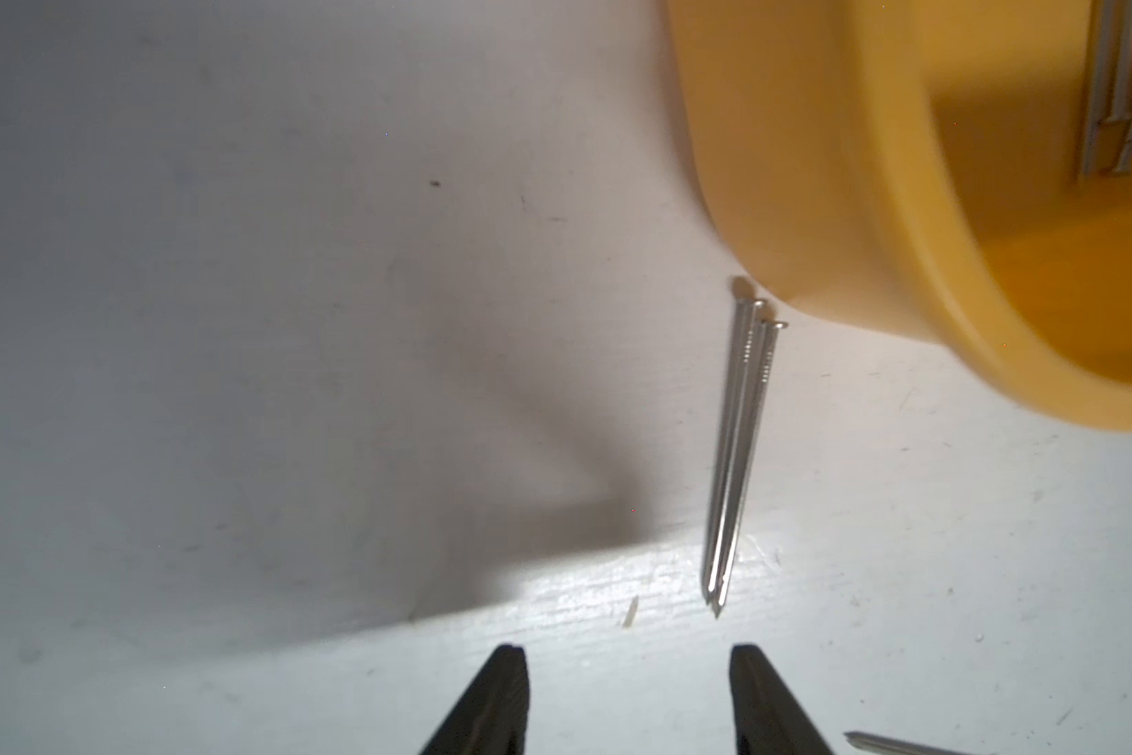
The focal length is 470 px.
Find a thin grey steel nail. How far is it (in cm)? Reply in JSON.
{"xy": [749, 304], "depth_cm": 11.1}
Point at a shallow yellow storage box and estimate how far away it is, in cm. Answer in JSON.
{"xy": [883, 117], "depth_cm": 4.0}
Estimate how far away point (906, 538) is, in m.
0.139
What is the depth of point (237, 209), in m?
0.082
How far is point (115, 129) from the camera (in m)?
0.075
